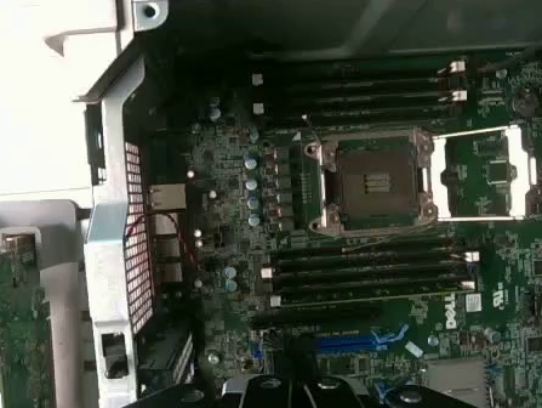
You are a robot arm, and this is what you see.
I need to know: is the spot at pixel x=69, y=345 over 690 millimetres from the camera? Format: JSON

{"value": false}

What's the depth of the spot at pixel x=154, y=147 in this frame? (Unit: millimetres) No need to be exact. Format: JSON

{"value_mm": 340}

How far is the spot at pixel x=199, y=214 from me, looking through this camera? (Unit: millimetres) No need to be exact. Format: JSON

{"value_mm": 349}

